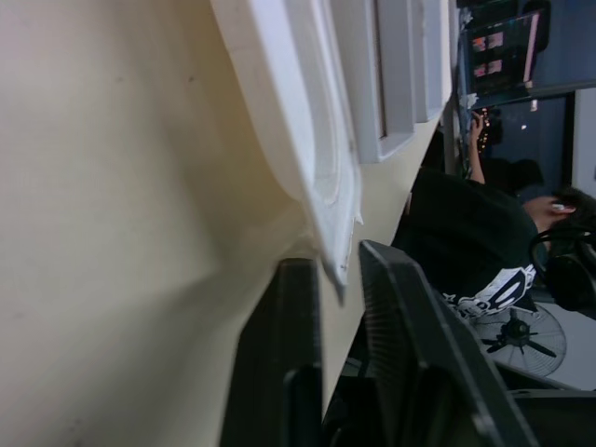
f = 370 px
[request] Along the viewing direction, how far away is the spot at pixel column 173, row 234?
[reply] 83 mm.
[request] Along the viewing direction, how far away is the spot at pixel column 91, row 101?
[reply] 69 mm.
[request] Along the viewing direction, how far away is the spot at pixel column 97, row 214?
[reply] 70 mm.
[request] Along the viewing direction, how far away is the spot at pixel column 80, row 101?
[reply] 67 mm.
[request] Along the viewing direction, how far away is the spot at pixel column 74, row 43?
[reply] 65 mm.
[request] Along the viewing direction, how far away is the spot at pixel column 88, row 74?
[reply] 68 mm.
